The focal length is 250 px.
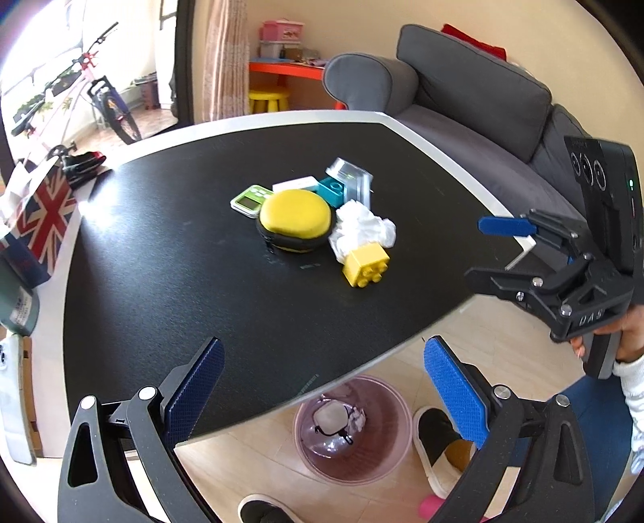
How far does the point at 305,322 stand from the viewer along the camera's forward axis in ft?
0.654

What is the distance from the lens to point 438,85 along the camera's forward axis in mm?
802

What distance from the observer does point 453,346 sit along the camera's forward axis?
2.293 ft

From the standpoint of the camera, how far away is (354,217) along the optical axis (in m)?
0.226

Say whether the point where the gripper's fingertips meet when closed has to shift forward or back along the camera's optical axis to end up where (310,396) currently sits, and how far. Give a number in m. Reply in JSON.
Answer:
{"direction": "forward", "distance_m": 0.038}

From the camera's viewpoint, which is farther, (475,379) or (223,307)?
(223,307)

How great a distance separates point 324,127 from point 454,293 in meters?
0.407

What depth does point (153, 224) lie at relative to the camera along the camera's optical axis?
234 millimetres

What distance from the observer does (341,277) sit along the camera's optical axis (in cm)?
23.1

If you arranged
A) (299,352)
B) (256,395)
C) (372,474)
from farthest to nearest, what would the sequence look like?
1. (372,474)
2. (299,352)
3. (256,395)

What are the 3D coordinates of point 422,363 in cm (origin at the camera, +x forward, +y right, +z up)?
(65.9, 28.7, -26.6)

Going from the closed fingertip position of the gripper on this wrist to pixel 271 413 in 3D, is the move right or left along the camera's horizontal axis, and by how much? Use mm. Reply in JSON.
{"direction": "left", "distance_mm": 38}

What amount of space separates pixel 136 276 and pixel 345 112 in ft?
1.951

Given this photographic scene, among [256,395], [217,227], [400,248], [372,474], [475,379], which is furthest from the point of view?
[372,474]

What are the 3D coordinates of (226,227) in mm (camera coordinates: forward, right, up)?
(246, -105, 49)

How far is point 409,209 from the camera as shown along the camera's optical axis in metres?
0.316

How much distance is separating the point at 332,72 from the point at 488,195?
0.575m

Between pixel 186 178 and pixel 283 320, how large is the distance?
252 millimetres

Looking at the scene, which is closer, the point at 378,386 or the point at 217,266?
the point at 217,266

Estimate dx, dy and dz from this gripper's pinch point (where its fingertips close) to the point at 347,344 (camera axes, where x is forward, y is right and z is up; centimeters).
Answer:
(6.3, 1.9, -2.3)

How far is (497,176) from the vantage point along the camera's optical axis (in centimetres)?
56.2

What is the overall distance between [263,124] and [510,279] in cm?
48.7

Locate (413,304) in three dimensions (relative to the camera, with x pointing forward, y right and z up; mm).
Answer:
(226, 85, -30)

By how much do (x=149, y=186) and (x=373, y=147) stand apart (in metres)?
0.391

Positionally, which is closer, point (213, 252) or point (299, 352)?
point (299, 352)

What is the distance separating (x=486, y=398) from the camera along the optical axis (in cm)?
6.3

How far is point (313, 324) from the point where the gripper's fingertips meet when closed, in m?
0.070
